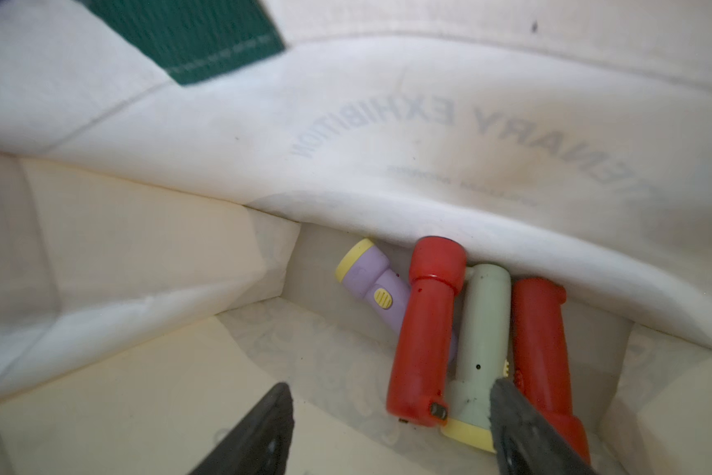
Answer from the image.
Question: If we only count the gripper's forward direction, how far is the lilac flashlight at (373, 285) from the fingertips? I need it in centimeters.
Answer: 13.0

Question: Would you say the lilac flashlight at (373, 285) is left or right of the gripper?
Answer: left

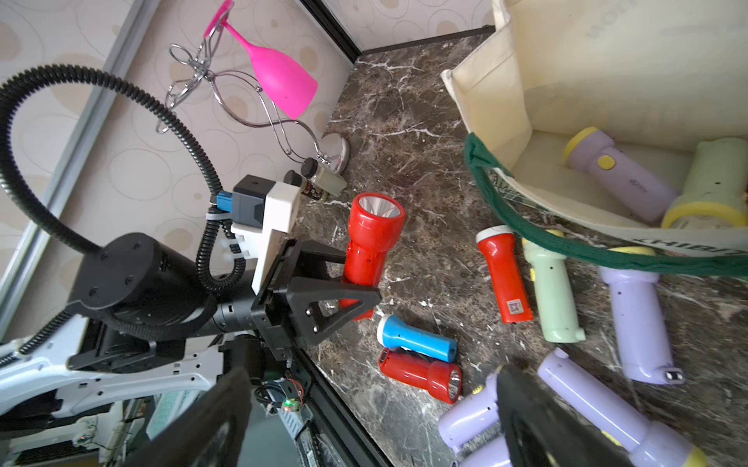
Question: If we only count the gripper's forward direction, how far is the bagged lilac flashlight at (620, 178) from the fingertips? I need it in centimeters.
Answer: 22.5

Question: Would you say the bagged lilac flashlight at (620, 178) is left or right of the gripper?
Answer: right

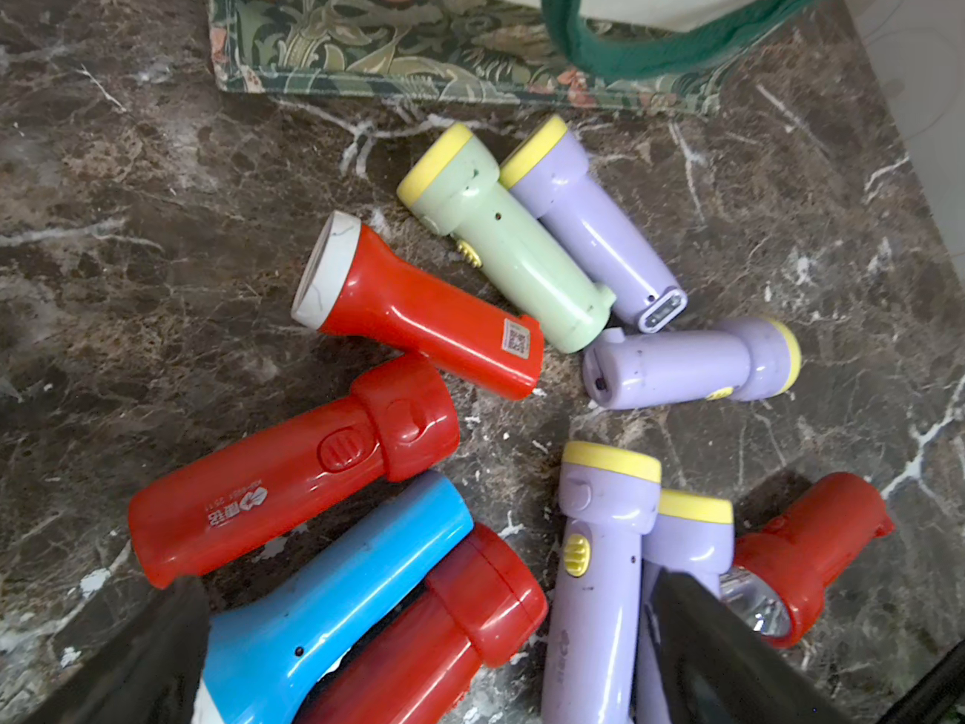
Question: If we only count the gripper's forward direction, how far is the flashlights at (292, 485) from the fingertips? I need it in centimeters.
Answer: 7.3

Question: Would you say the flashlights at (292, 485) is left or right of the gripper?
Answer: left

